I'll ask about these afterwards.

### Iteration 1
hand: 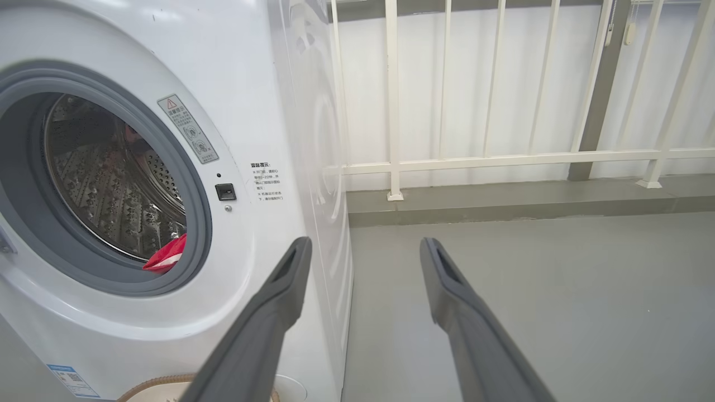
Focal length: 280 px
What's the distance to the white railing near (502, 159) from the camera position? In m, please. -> 1.107m
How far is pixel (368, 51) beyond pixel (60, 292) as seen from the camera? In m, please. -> 0.579m
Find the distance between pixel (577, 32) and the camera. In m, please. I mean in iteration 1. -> 0.985m

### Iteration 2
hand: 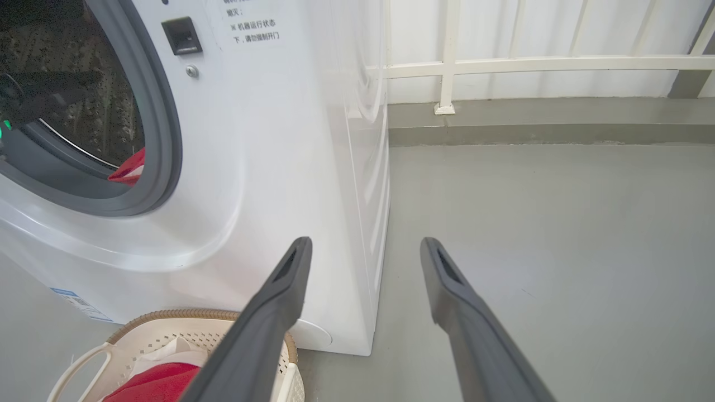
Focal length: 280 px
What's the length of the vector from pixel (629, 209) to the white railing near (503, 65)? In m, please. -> 0.529m
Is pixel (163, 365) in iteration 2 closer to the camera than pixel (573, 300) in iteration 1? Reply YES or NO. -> YES

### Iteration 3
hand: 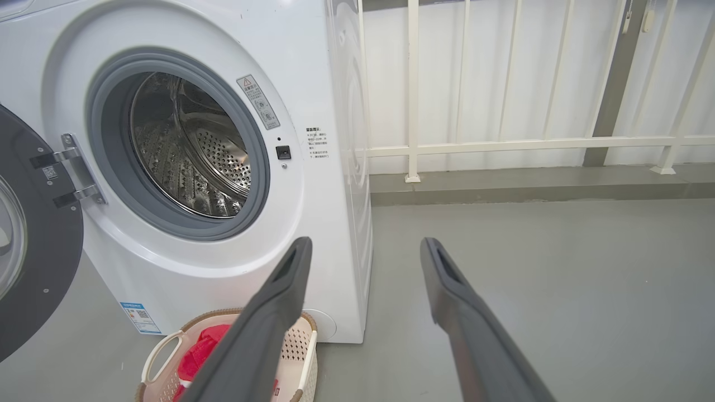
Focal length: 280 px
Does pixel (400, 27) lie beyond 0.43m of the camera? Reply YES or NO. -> YES
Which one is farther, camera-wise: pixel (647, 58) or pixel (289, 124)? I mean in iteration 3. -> pixel (647, 58)
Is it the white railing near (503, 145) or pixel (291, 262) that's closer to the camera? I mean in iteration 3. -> pixel (291, 262)
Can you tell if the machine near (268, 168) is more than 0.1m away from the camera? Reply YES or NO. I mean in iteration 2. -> YES
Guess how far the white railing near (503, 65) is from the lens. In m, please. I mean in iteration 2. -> 0.831m
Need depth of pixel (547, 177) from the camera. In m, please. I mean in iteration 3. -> 1.212m
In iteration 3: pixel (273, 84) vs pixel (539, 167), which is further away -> pixel (539, 167)
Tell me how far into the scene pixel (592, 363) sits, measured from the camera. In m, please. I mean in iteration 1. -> 0.530m
